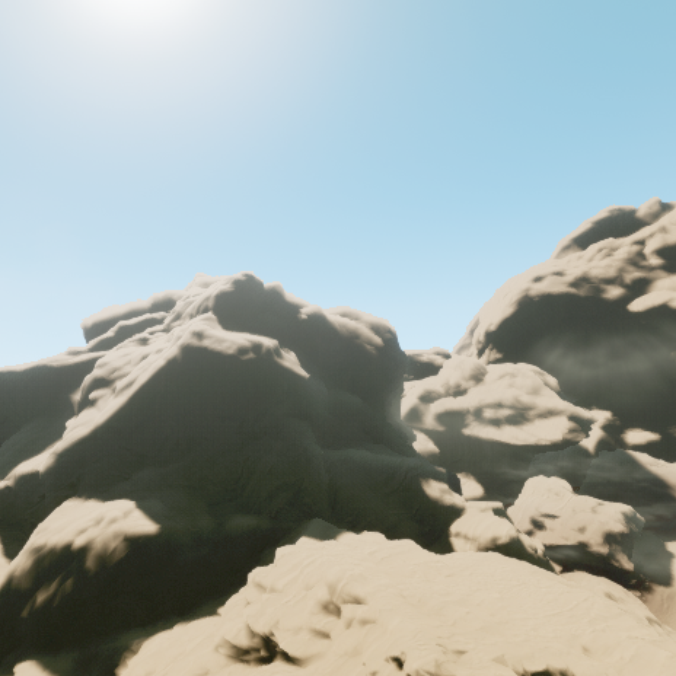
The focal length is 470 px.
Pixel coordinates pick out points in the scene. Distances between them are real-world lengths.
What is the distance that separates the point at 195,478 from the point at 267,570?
1486cm

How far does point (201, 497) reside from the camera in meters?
38.8

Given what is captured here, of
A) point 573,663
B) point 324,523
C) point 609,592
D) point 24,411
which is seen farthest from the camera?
point 24,411

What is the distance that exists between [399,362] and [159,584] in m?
47.5

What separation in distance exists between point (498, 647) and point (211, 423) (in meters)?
30.9

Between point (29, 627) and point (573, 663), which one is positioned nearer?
point (573, 663)

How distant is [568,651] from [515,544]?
18839 mm

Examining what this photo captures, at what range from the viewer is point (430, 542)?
143 ft

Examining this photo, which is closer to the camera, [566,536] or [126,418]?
[126,418]

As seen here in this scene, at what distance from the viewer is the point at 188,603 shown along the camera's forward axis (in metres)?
31.1

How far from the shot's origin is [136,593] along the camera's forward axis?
29.6 m

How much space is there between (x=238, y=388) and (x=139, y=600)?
20.1 metres

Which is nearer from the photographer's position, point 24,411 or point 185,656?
point 185,656

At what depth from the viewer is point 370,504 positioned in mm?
44370

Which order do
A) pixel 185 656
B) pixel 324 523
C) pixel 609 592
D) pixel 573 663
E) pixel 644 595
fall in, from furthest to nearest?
1. pixel 644 595
2. pixel 609 592
3. pixel 324 523
4. pixel 185 656
5. pixel 573 663

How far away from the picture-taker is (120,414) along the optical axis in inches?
1665

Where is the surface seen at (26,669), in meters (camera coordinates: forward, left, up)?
(24.33, 16.64, -17.91)

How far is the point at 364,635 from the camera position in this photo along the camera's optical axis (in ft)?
68.3

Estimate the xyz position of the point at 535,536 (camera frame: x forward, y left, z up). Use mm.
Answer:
(55860, -24689, -25195)

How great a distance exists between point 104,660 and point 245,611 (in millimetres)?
8677

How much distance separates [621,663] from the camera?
21.6 meters

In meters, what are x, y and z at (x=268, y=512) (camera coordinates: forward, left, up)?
(38.29, 5.76, -14.84)

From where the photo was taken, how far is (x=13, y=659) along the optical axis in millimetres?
26067
